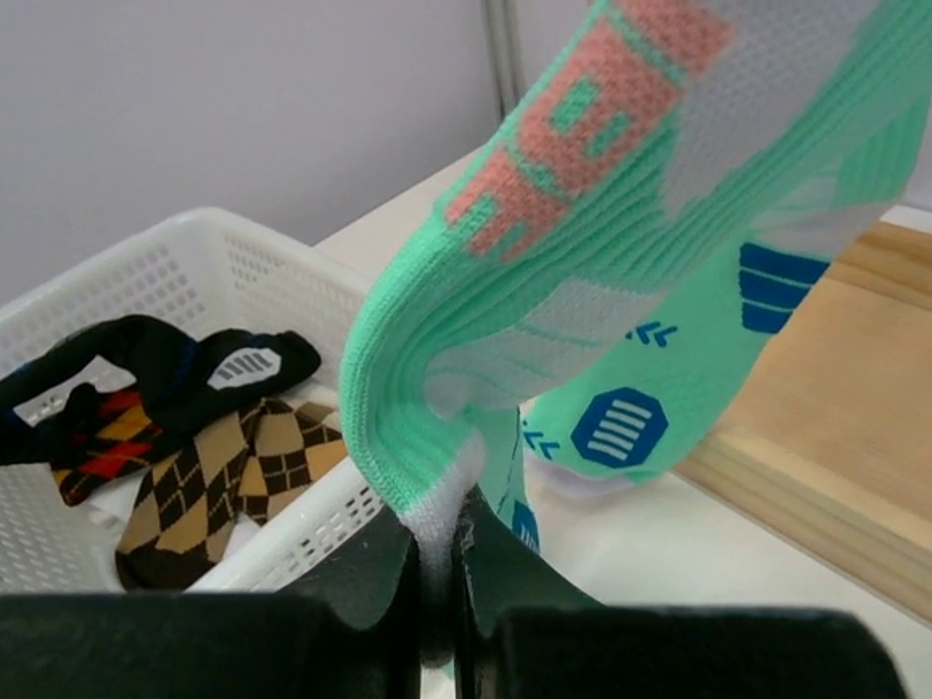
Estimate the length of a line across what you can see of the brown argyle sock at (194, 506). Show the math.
Physical span ≈ 16.2 cm
Edge pixels: (117, 571), (318, 404)
Apparent span = √((318 − 117)² + (571 − 404)²) = 261 px
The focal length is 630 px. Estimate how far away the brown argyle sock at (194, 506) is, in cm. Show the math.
Distance = focal length × physical span ÷ apparent span = 630 × 16.2 ÷ 261 = 39.1 cm
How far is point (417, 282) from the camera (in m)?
0.086
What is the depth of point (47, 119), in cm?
52.6
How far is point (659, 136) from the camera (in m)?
0.079
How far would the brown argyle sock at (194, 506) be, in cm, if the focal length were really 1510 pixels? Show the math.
Distance = focal length × physical span ÷ apparent span = 1510 × 16.2 ÷ 261 = 93.7 cm
